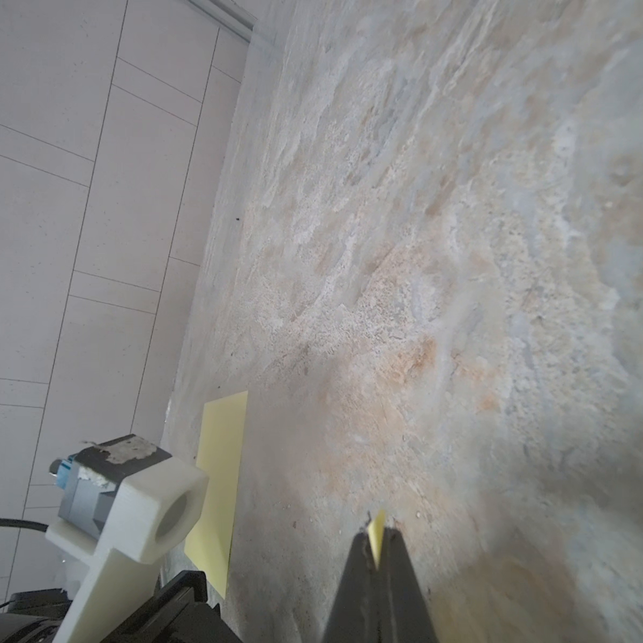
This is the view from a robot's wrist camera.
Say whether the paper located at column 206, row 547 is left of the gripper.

Yes

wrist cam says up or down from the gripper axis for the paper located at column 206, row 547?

Down, in its own frame.

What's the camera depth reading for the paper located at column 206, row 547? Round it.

That's 33 cm.

